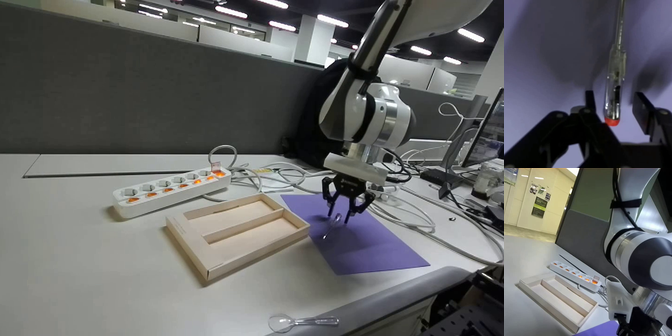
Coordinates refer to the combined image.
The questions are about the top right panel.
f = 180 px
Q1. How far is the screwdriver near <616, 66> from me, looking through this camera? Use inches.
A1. Looks like 6.6 inches.

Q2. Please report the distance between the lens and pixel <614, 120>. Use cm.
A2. The camera is 17.3 centimetres from pixel <614, 120>.

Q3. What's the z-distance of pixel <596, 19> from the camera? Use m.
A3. That's 0.161 metres.

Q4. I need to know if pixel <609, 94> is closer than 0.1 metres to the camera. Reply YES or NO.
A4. NO

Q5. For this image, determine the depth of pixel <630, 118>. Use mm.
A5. Around 192 millimetres.

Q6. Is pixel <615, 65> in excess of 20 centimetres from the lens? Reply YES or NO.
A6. NO

